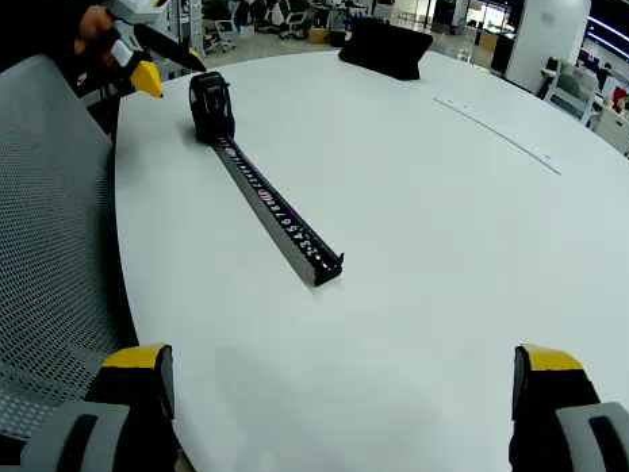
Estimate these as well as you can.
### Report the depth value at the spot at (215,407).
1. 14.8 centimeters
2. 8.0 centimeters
1

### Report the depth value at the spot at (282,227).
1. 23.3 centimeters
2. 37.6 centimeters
1

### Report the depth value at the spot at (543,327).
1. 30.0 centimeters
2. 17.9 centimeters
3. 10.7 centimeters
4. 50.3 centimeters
2

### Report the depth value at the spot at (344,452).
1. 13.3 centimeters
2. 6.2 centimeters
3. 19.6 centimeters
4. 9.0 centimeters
1

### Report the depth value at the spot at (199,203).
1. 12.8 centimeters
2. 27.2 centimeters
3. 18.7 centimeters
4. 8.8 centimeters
2

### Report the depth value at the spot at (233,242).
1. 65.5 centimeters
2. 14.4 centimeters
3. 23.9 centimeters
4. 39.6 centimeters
3

